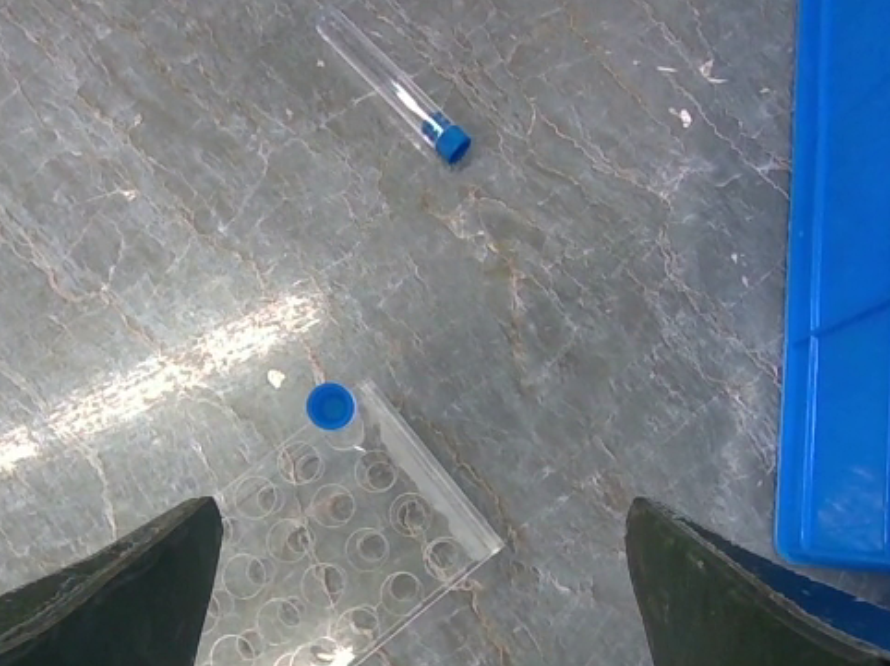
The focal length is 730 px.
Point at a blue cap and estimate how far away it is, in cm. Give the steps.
Pixel: (329, 403)
Opposite edges: (307, 405), (353, 405)
Apparent size = 353 − 307 = 46 px
True size ≈ 1.3 cm
Depth = focal length × true size ÷ apparent size = 730 × 1.3 ÷ 46 = 20.6 cm
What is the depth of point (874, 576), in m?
0.279
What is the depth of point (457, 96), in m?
0.303
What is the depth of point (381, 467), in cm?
28.0
